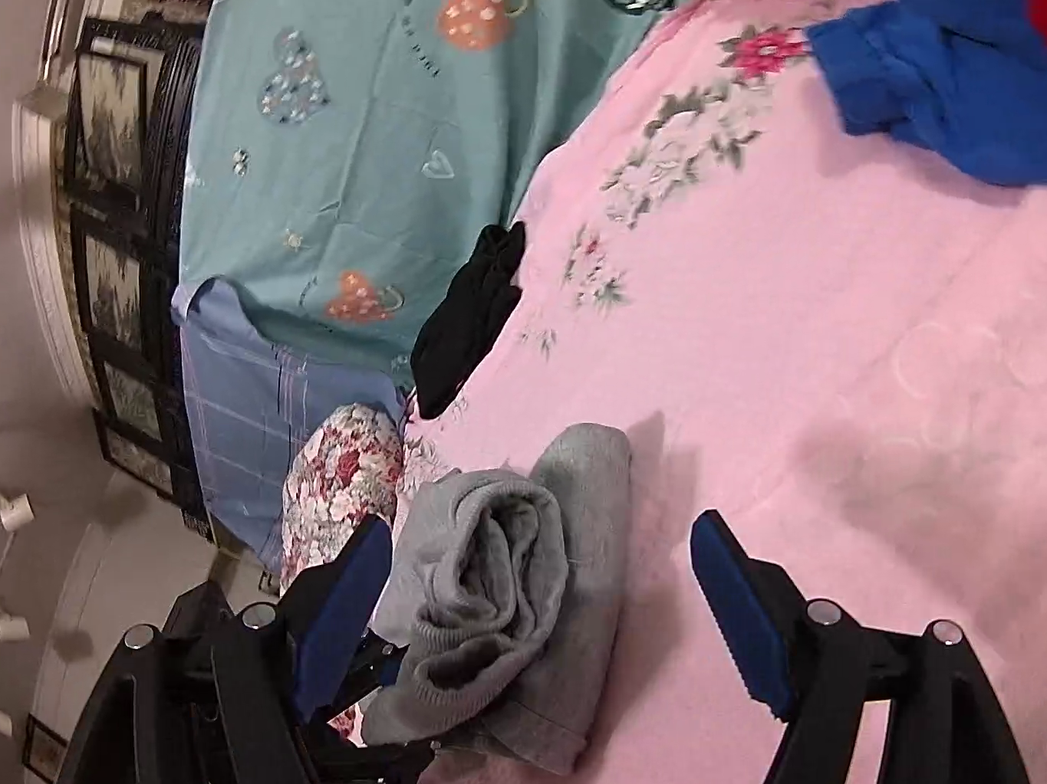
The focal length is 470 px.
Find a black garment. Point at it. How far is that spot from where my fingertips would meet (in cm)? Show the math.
Where the fingertips would meet: at (550, 527), depth ≈ 12.9 cm
Black garment: at (464, 326), depth ≈ 63.5 cm
Ahead = object depth − fingertip depth = 63.5 − 12.9 = 50.6 cm
Right of the fingertips ≈ -11.3 cm
Down from the fingertips ≈ -13.3 cm
Distance = √(ahead² + right² + down²) = √(50.6² + (-11.3)² + (-13.3)²) = 53.5 cm
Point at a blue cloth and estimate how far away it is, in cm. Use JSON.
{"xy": [255, 398], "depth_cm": 106.8}
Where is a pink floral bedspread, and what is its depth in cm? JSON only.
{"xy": [903, 368], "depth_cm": 13.5}
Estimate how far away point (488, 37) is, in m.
0.484
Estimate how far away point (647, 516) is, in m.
0.235
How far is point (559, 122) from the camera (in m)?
0.581
